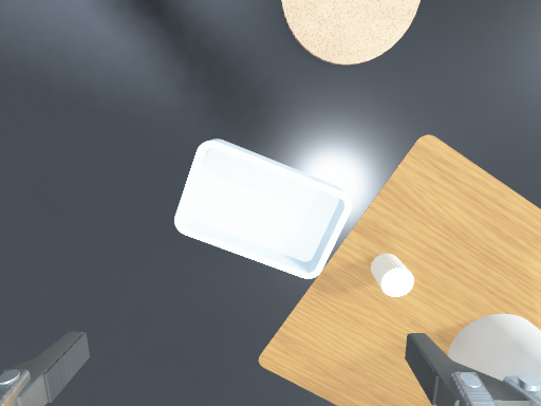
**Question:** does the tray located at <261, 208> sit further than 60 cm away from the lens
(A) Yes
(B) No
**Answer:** (B)

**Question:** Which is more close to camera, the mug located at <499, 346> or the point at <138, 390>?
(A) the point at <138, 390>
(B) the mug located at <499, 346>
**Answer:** (B)

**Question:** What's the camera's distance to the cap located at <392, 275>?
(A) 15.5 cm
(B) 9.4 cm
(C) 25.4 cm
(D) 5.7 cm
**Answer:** (C)

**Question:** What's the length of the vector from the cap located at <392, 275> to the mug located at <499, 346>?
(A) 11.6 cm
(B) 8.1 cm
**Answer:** (A)

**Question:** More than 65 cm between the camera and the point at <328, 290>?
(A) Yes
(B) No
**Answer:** (B)

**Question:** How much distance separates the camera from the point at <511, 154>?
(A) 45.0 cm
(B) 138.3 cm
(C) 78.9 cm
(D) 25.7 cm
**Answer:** (D)

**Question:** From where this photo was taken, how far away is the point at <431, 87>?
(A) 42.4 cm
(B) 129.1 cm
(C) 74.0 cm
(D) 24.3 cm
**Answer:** (D)

